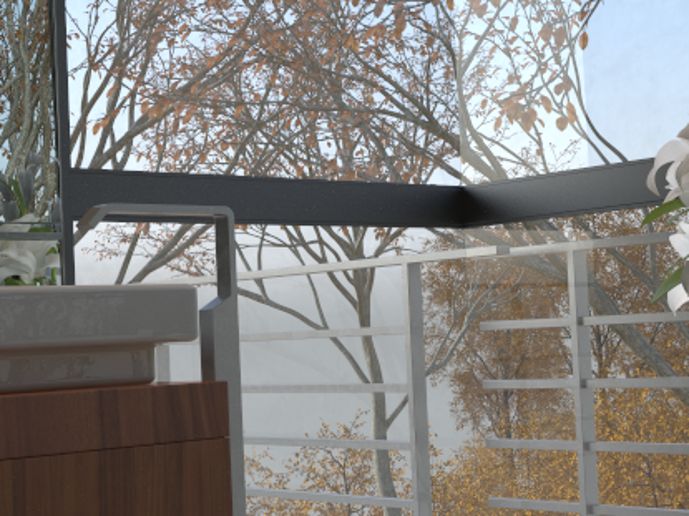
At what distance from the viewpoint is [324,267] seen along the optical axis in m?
8.17

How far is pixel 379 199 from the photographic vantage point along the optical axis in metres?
3.07

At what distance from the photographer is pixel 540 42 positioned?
18.5ft

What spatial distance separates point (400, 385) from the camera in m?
8.53

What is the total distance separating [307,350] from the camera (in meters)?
5.44

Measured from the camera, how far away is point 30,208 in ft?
8.34

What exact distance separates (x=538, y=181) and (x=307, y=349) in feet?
8.33

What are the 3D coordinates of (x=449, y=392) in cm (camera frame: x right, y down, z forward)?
(41, 53, 579)

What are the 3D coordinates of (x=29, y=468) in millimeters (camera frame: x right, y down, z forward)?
(-418, 281, 1996)

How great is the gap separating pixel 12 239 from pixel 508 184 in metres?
1.09

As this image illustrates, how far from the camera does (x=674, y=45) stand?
5.17 m

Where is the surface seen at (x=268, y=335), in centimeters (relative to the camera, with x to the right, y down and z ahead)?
(-42, 43, 822)

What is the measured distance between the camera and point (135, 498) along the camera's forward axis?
6.88ft

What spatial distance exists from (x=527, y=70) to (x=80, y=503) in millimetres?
4048

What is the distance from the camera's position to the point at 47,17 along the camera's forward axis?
2586 mm

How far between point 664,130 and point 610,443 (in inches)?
105
